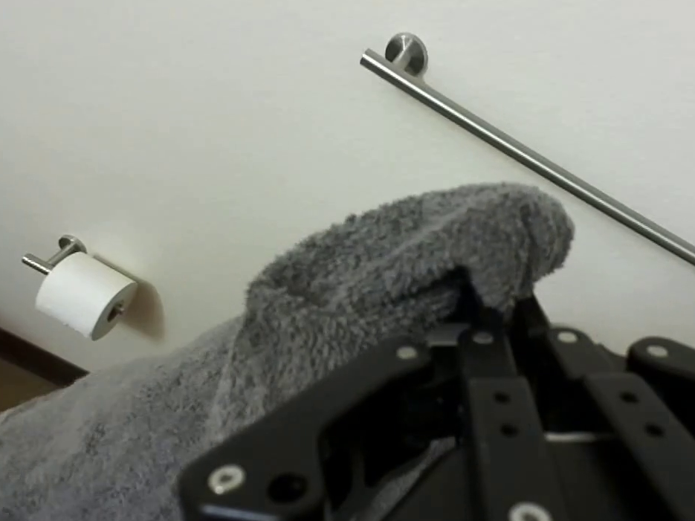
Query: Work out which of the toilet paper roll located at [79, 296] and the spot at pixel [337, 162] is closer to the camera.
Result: The spot at pixel [337, 162], I think.
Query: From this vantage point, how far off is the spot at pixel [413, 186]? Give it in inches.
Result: 28.4 in from the camera.
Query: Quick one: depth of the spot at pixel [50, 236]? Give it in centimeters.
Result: It's about 104.6 cm away.
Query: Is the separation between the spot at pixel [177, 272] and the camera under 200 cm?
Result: yep
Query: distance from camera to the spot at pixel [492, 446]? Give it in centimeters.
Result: 8.3 cm from the camera.
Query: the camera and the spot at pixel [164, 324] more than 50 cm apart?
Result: yep
